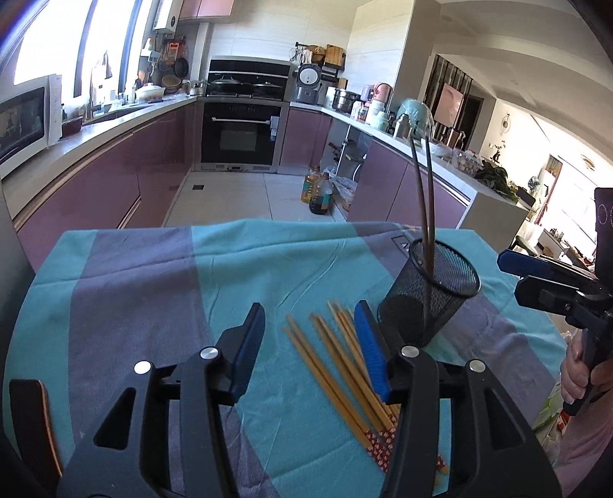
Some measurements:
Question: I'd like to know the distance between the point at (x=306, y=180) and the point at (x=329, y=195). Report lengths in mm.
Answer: 251 mm.

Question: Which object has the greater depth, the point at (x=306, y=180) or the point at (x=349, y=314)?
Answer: The point at (x=306, y=180).

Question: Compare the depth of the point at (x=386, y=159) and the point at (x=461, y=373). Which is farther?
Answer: The point at (x=386, y=159).

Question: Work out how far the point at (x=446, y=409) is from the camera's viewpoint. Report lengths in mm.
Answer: 168 mm.

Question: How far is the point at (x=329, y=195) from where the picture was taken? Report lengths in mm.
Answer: 1877 mm.

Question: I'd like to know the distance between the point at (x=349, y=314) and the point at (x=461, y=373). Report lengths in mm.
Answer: 199 mm.

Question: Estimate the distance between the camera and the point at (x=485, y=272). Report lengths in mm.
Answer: 391 mm.

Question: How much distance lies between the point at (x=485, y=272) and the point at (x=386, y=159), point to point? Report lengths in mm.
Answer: 970 mm.

